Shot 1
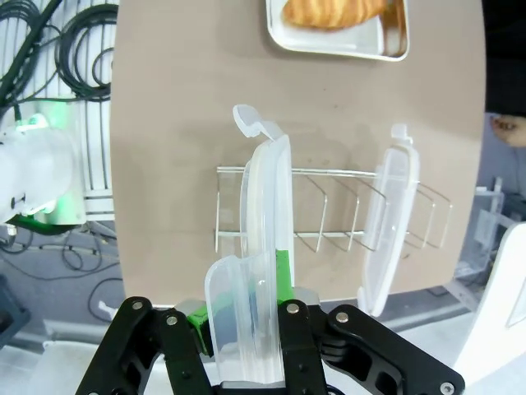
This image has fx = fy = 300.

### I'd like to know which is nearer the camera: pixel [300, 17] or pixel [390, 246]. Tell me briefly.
Looks like pixel [390, 246].

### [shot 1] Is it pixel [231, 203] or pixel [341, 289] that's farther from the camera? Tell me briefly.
It would be pixel [341, 289].

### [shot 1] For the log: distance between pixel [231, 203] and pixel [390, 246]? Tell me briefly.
Roughly 213 millimetres.

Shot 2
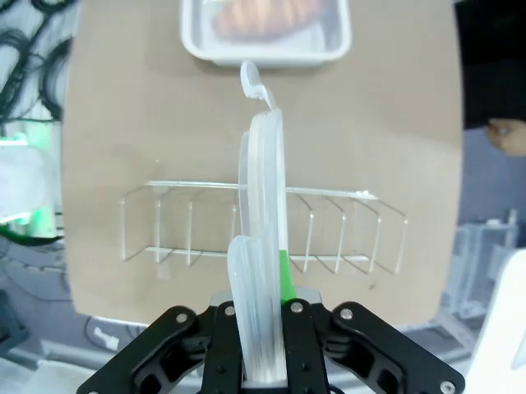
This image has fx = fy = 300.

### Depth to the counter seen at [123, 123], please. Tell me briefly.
The counter seen at [123, 123] sits about 355 millimetres away.

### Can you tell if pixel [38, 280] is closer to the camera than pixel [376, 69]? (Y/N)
N.

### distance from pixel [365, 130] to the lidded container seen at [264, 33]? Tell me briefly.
Somewhere around 187 millimetres.

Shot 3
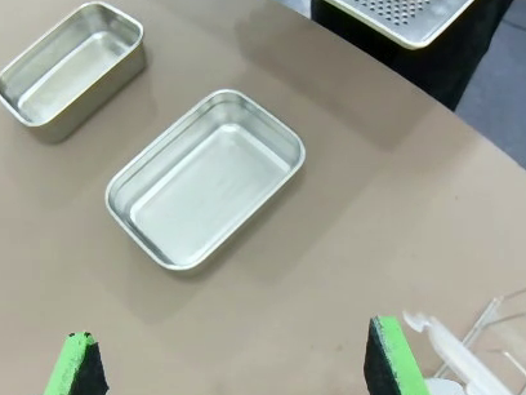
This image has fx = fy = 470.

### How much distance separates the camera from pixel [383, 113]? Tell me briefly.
Roughly 541 millimetres.

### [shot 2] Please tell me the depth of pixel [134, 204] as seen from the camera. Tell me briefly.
Maybe 373 millimetres.

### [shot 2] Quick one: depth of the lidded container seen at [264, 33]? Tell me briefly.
The lidded container seen at [264, 33] sits about 349 millimetres away.

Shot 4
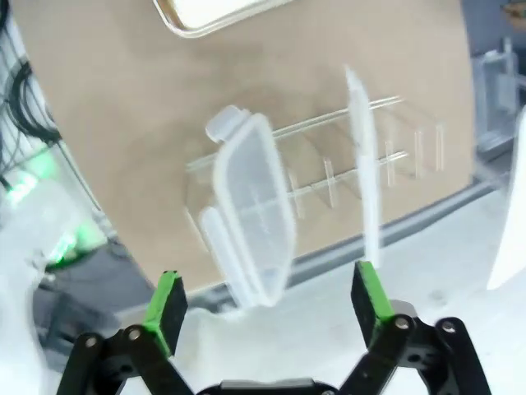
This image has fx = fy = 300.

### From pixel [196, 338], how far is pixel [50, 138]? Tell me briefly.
1418 millimetres

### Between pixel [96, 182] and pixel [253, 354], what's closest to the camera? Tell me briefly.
Pixel [96, 182] is closer to the camera.

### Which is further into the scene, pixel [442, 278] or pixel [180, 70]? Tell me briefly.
The more distant is pixel [442, 278].

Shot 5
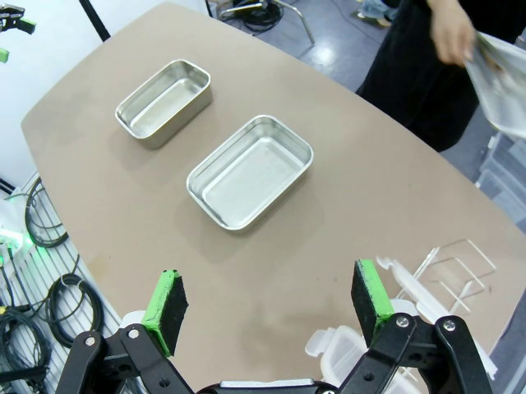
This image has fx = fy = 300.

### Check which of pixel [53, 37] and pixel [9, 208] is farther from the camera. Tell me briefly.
pixel [53, 37]

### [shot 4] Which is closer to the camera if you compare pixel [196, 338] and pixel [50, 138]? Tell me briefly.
Pixel [50, 138] is nearer the lens.

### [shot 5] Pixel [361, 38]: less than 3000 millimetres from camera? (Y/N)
Y.

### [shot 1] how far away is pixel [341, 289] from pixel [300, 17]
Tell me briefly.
Close to 406 millimetres.

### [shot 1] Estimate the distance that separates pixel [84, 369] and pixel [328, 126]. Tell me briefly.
I get 1602 millimetres.

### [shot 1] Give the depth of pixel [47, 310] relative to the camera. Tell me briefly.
It's about 1309 millimetres away.

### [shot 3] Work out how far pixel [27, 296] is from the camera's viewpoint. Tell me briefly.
It's 457 millimetres away.

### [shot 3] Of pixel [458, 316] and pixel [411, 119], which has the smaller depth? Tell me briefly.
Pixel [458, 316], by the look of it.

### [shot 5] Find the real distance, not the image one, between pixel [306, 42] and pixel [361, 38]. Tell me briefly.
They're about 403 millimetres apart.

